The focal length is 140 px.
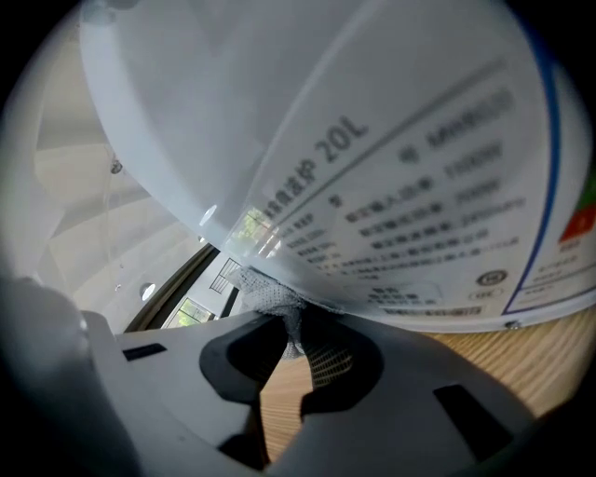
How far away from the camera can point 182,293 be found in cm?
40.0

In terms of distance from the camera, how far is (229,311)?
0.502 metres

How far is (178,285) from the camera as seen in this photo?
0.402 m

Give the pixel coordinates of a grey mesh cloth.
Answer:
(271, 303)
